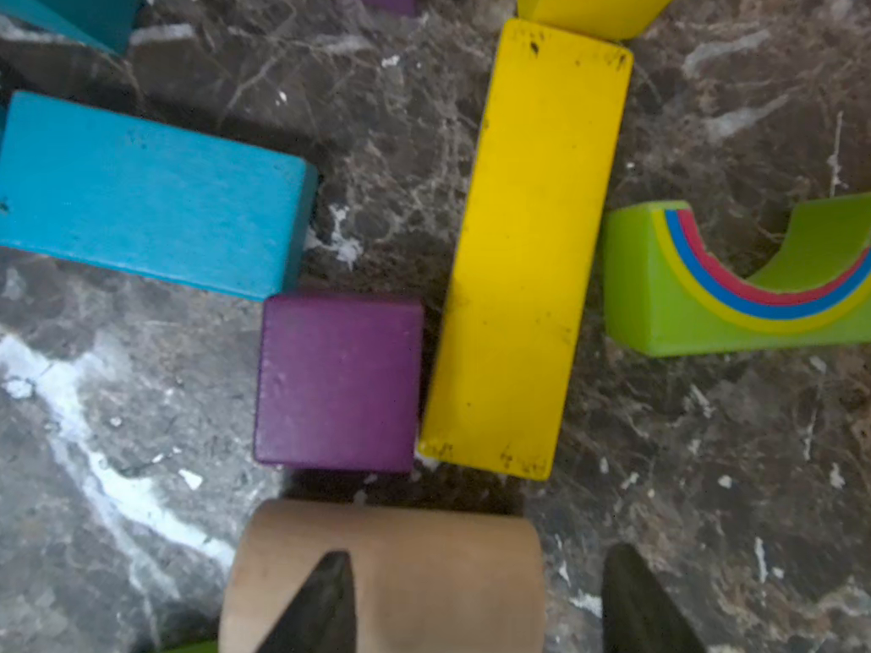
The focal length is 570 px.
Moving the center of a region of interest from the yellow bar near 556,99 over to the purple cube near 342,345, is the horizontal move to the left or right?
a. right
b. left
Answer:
b.
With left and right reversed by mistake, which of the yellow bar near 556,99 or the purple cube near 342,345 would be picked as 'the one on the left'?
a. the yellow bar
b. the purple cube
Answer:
a.
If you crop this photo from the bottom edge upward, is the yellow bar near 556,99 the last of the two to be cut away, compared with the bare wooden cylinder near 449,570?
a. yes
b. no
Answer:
a.
